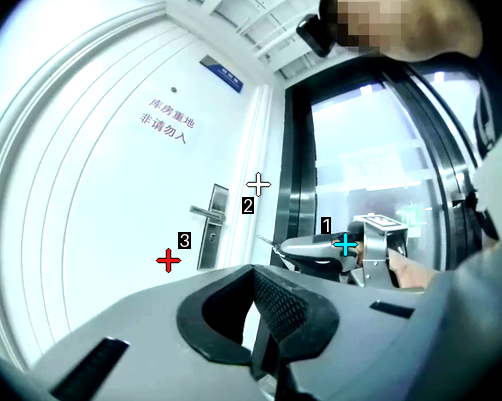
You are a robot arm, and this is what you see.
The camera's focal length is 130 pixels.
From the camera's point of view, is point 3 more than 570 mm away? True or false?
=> False
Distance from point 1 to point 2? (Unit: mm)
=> 503 mm
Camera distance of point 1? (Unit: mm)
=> 146 mm
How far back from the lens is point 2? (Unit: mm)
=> 624 mm
